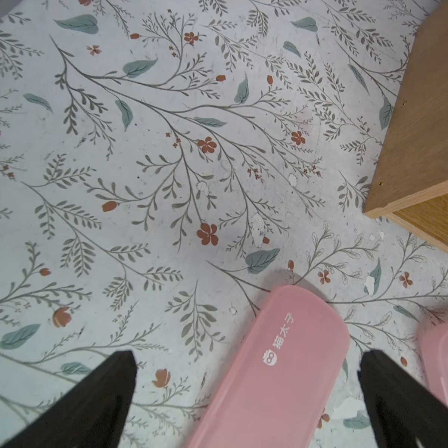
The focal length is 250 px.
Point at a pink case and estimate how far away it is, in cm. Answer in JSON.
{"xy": [270, 398], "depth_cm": 17.8}
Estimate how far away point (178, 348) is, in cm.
18.6
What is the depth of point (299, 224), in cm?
22.7
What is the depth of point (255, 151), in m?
0.232
